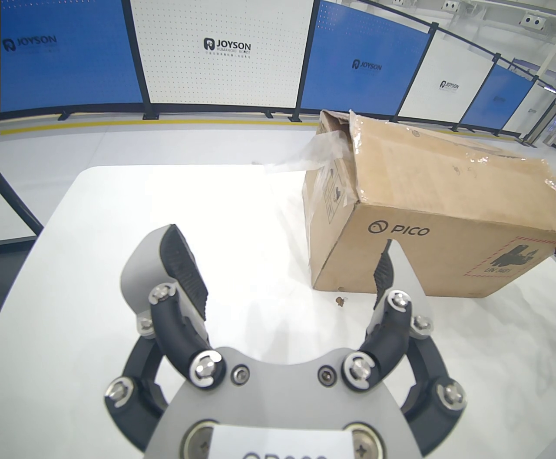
Let me know the depth of the spot at pixel [143, 345]. Give it in cm.
7.5 cm
If I drew a straight line from the spot at pixel [429, 150] to the spot at pixel [432, 150], how long would it be? Give it in cm.
0.6 cm
What's the depth of the spot at pixel [487, 31] in this frame? Give it in cm.
220.2 cm
Give me the range from the camera to the spot at pixel [146, 323]. Give it in cm.
7.9 cm
the spot at pixel [454, 92] vs the spot at pixel [432, 150], which is further away
The spot at pixel [454, 92]
Distance from the spot at pixel [143, 345] to the spot at pixel [313, 333]? Give it in cm.
22.0 cm
Measure the spot at pixel [454, 92] to the spot at pixel [487, 31], straight line. Give it in cm.
82.6 cm
Camera distance of the spot at pixel [313, 333]? Give it in cm.
25.6 cm
